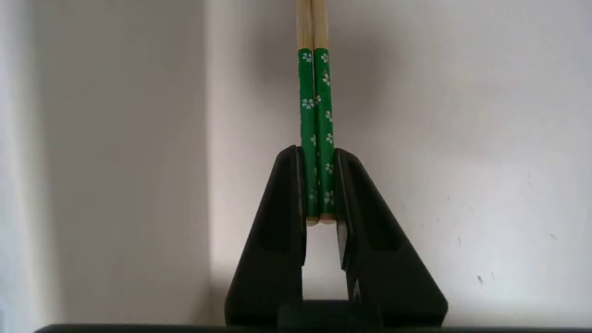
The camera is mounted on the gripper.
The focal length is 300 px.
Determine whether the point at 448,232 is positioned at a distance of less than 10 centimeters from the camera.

Nope

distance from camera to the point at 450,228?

Around 20.8 centimeters.

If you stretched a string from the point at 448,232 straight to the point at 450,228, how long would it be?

Just about 0.4 centimeters.

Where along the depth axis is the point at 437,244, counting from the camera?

Approximately 21.2 centimeters.

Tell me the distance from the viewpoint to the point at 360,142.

That's 20.6 centimeters.

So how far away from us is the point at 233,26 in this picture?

19.4 centimeters.

